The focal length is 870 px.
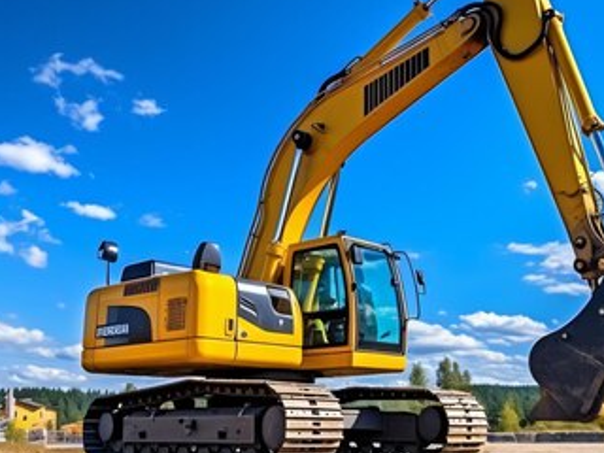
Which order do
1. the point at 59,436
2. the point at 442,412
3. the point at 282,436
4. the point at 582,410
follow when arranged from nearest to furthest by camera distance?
the point at 582,410 → the point at 282,436 → the point at 442,412 → the point at 59,436

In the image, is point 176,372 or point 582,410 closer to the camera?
point 582,410

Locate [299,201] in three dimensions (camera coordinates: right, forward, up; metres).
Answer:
(-0.04, 13.35, 0.39)

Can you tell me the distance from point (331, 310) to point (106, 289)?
3.79m

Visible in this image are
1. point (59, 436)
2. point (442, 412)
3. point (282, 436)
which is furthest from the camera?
point (59, 436)

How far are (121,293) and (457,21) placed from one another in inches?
250

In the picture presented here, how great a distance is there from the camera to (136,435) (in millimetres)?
13351

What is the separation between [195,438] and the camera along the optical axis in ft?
39.8

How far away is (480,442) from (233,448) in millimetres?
3956

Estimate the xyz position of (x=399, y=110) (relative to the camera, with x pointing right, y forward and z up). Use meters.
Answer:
(1.43, 12.66, 1.70)

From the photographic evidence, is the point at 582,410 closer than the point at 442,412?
Yes

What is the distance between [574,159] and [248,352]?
194 inches

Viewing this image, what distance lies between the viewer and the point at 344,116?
13163 millimetres

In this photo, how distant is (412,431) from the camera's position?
13.2 meters

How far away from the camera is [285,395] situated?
427 inches

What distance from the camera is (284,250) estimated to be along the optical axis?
13005 millimetres

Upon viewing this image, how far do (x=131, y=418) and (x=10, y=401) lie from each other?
40.2m

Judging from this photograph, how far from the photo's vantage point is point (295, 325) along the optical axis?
1226cm

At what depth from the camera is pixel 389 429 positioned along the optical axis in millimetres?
13520

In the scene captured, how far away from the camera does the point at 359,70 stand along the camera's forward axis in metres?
13.2

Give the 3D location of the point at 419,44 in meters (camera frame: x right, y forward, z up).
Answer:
(1.69, 12.33, 2.61)

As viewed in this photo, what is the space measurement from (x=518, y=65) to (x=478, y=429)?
5.60 meters

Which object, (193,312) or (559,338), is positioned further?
(193,312)
